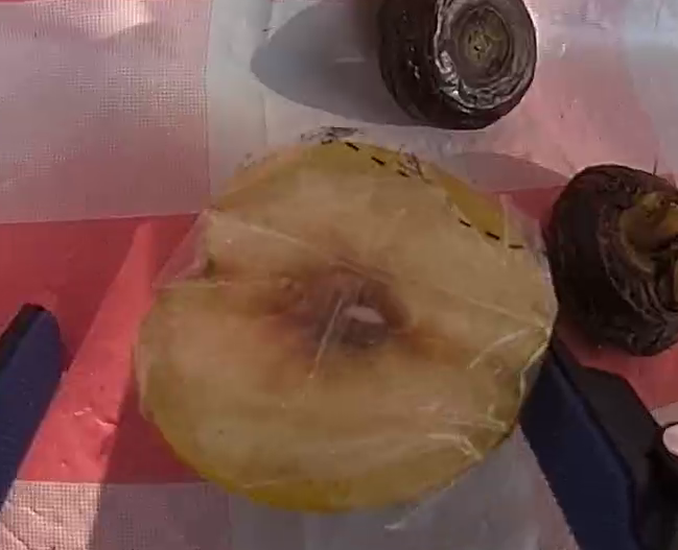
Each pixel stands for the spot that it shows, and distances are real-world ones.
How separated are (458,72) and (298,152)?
41 mm

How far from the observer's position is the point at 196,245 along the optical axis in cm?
10.5

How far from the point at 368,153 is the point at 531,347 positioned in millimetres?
42

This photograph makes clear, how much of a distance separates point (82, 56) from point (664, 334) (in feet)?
0.435

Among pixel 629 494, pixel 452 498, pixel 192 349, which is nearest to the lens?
pixel 629 494

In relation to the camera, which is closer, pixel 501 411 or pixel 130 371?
pixel 501 411

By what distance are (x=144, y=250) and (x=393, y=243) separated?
0.055m

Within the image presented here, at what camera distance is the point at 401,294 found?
0.099 meters

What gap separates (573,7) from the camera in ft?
0.486

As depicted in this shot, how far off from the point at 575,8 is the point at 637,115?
32 mm

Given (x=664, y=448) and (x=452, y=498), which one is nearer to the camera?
(x=664, y=448)

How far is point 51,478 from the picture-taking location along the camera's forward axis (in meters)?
0.110

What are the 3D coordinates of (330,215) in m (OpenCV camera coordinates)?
(-0.001, -0.009, 0.102)

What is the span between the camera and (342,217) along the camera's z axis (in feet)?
0.335

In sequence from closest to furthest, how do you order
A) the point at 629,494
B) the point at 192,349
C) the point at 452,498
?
the point at 629,494 → the point at 192,349 → the point at 452,498

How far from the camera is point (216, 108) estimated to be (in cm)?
13.6

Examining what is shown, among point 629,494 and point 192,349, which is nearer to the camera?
point 629,494

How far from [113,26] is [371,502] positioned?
0.332 ft

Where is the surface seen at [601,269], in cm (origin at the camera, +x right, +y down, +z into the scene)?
(5.1, 0.1, 11.8)

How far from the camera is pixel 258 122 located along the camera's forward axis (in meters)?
0.138

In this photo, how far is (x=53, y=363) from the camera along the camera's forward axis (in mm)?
110

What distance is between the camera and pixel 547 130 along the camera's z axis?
14.7 cm

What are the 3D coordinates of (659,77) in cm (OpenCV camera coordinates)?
(9.0, -5.0, 15.6)
